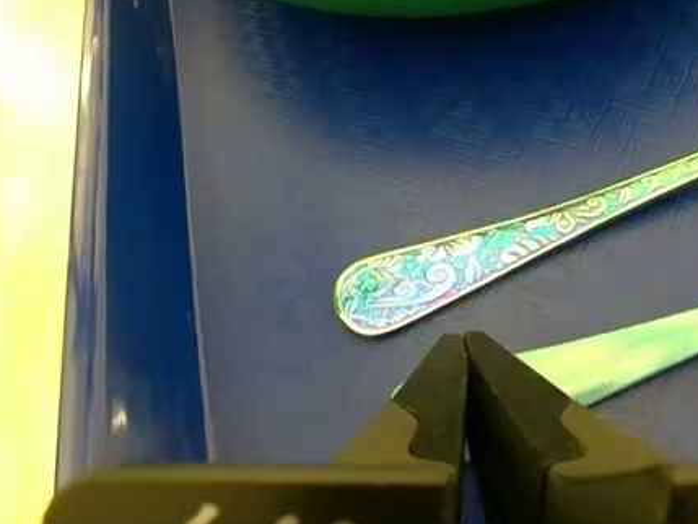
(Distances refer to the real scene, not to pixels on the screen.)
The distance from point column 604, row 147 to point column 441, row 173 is 1.5 inches.
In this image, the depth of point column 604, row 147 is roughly 4.6 inches.
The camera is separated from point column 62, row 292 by 5.4 inches.
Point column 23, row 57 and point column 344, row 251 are 5.1 inches apart.
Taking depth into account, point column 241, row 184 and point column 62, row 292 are 2.0 inches apart.
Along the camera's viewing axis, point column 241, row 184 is 5.6 inches out.
